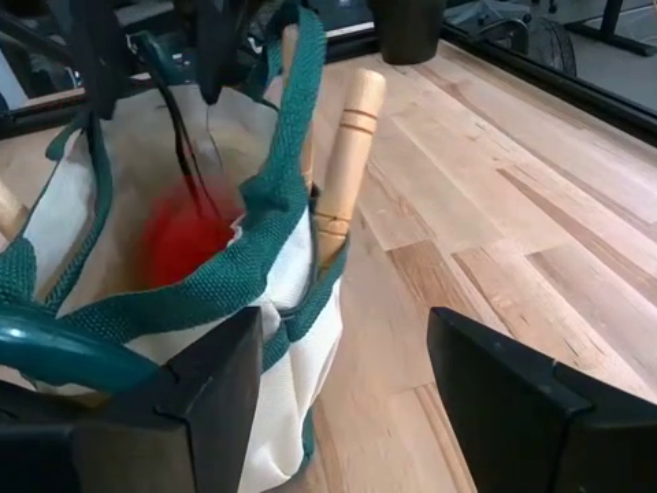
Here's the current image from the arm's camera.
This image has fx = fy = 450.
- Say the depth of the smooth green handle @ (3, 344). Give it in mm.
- Around 106 mm
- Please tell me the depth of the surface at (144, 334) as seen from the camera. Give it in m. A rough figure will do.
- Around 0.14 m
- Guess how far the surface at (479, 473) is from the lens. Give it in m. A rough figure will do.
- Around 0.08 m
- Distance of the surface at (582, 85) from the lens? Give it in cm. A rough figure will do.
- Around 50 cm
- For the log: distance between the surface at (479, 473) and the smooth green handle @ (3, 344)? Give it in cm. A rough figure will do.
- Around 11 cm
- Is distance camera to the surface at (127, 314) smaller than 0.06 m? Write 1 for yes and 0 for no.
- 0
